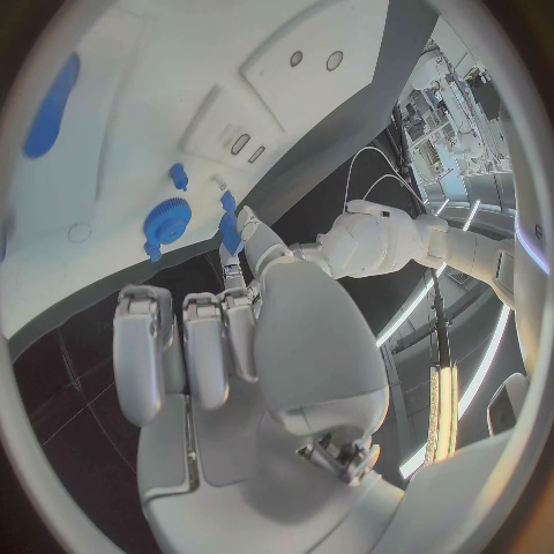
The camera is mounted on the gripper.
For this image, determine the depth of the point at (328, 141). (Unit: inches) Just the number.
10.7

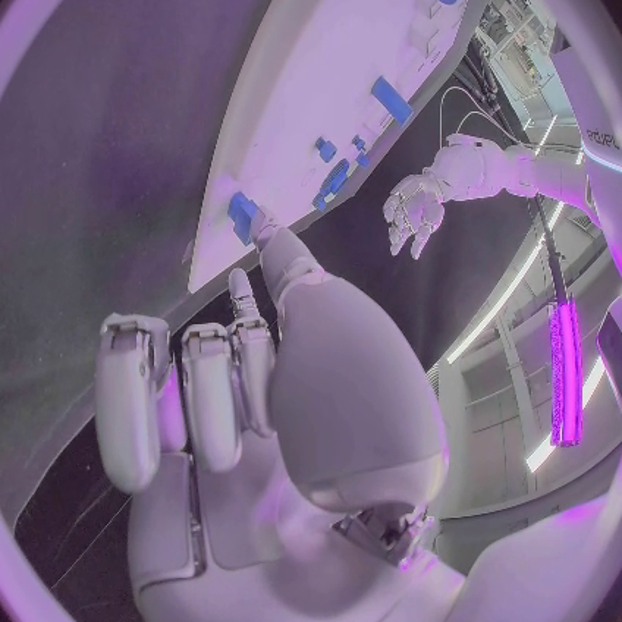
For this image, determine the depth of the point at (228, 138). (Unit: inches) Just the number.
3.0

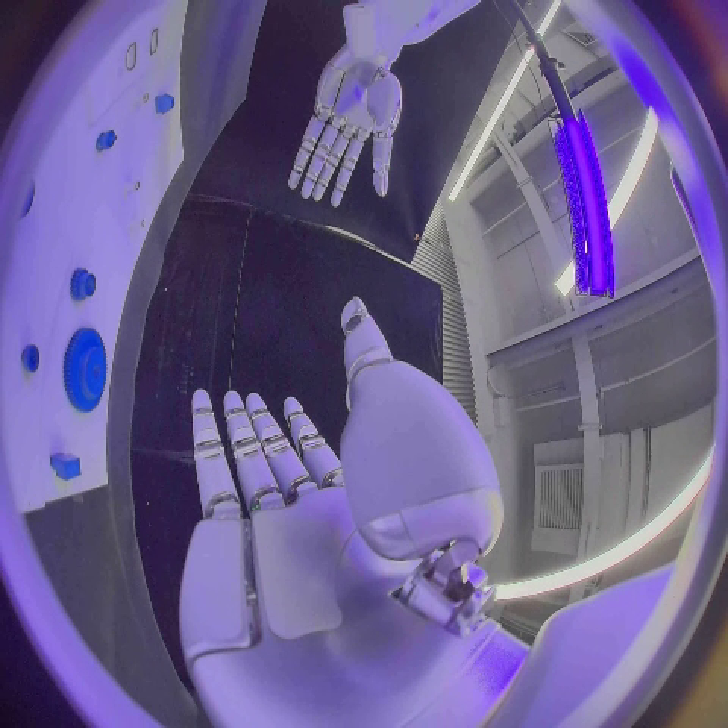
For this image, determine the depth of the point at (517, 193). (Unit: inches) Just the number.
69.3

